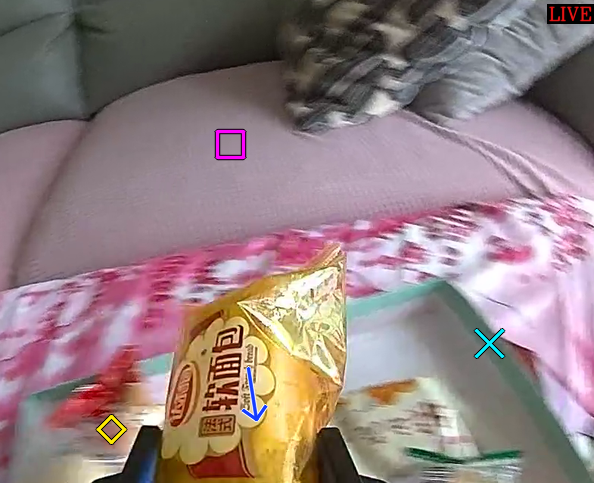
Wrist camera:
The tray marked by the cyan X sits 0.27m from the camera.
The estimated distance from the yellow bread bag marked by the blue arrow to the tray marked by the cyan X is 0.21m.
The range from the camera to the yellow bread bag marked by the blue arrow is 0.10m.
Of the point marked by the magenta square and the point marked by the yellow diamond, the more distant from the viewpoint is the point marked by the magenta square.
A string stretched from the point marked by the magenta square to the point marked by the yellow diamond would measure 0.39m.
